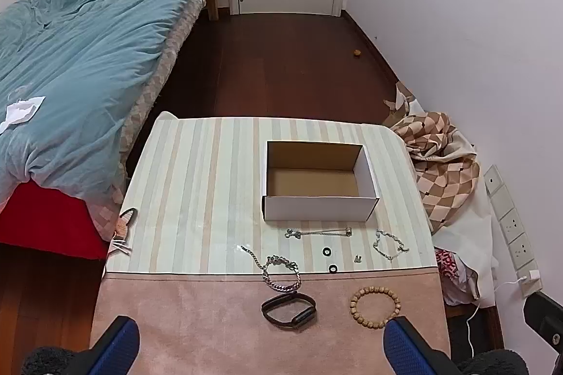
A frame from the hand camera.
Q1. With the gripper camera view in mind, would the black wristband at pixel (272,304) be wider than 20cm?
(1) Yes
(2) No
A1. 2

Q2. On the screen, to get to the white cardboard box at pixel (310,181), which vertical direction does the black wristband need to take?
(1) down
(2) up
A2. 2

